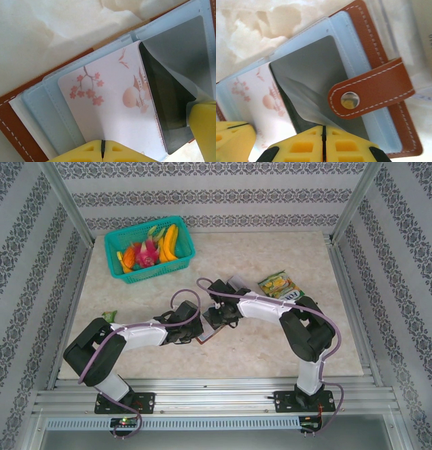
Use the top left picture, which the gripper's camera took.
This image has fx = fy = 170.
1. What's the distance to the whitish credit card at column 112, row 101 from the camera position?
93 millimeters
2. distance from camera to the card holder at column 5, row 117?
75 millimeters
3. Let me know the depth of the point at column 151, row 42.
99 millimeters
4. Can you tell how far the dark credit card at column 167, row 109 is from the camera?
113 millimeters
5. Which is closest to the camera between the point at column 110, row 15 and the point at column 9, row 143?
the point at column 9, row 143
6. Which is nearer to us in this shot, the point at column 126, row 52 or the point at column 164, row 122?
the point at column 126, row 52
